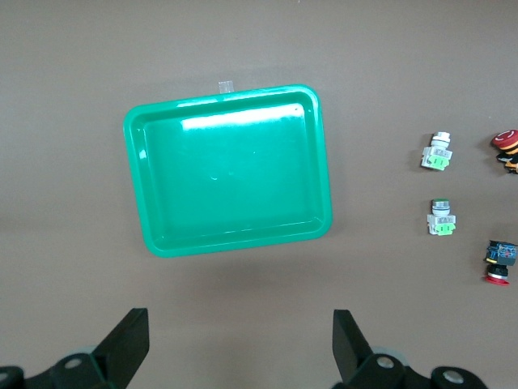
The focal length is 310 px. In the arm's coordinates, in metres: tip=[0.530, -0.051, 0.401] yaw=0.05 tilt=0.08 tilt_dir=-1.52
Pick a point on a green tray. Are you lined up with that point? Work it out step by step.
Green tray: pixel (229, 166)
Spot straight below the gripper: (255, 195)
Offset right in the picture ~ -0.046 m
Offset up in the picture ~ 0.052 m
Picture right, in the arm's axes = (cos(yaw), sin(yaw)) = (cos(0.05), sin(0.05)) = (0.999, 0.050)
Picture up, in the arm's axes = (-sin(yaw), cos(yaw)) = (-0.050, 0.999)
Move = offset right * picture right + offset up * picture up = -0.046 * (0.999, 0.050) + 0.052 * (-0.050, 0.999) = (-0.049, 0.050) m
Target = tip + move = (0.530, -0.051) + (-0.049, 0.050) = (0.481, -0.001) m
Length of the move = sqrt((-0.049)**2 + 0.050**2) = 0.070 m
Lined up (within 0.02 m)? 0.070 >= 0.02, so no
